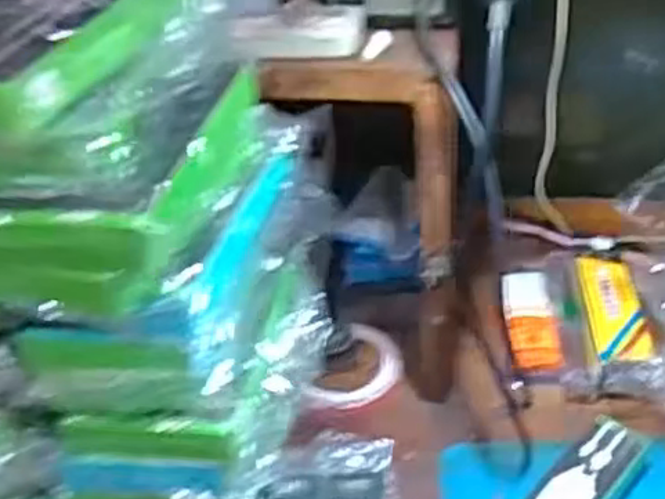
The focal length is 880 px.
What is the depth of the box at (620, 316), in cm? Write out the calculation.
Edges: (601, 258), (627, 362)
True span ≈ 9.2 cm
Span in pixels = √((627 − 601)² + (362 − 258)²) = 107 px
Distance from the camera = focal length × true span / span in pixels = 880 × 9.2 / 107 = 75.7 cm
